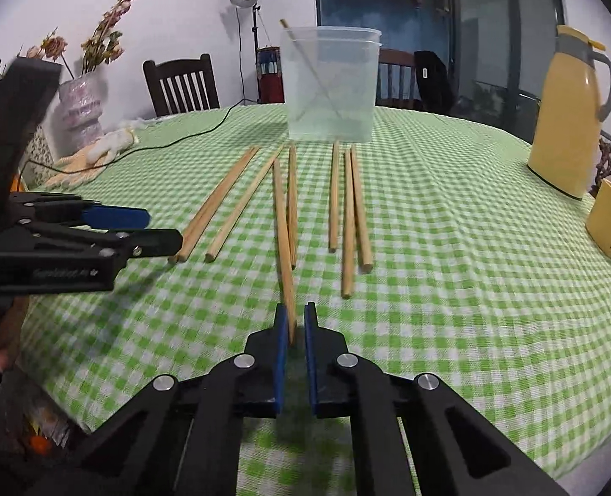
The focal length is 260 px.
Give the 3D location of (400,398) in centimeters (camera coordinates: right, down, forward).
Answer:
(3.0, 4.7, 6.7)

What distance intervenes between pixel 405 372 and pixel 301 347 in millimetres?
54

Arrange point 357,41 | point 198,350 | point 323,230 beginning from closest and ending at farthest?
point 198,350, point 323,230, point 357,41

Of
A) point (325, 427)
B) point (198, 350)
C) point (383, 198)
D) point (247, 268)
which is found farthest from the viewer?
point (383, 198)

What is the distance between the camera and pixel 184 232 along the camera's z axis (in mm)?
198

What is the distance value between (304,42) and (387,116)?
12.84 inches

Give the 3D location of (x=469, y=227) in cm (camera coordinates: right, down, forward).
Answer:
(14.5, -1.7, 19.8)

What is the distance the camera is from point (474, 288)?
5.77 inches

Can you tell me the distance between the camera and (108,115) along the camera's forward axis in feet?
2.190

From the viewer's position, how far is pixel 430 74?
878 millimetres

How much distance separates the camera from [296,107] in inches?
13.69

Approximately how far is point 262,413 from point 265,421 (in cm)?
3.9

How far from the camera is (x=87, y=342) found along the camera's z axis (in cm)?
11.3

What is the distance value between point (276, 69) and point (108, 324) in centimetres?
182.8

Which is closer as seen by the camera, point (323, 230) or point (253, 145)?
point (323, 230)

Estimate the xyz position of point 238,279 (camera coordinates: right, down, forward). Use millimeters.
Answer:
(-42, 20, 160)

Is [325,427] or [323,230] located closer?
[325,427]

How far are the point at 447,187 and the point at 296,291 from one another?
0.214 m

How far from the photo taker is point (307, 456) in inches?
3.22

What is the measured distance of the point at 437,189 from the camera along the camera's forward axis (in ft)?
0.796

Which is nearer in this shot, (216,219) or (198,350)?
(198,350)

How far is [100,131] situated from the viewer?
543 millimetres

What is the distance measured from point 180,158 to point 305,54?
241mm
